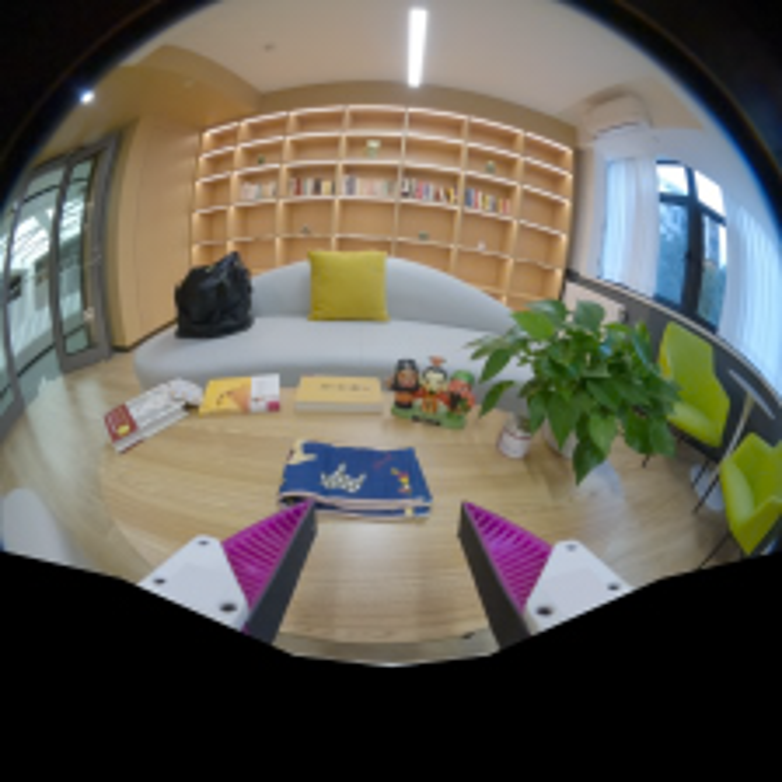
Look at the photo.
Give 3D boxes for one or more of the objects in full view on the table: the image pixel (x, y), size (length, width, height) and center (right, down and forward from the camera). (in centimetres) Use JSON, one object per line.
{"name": "blue folded cloth", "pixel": [340, 480], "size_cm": [23.6, 14.1, 4.1], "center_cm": [-5.8, 14.0, 49.8]}

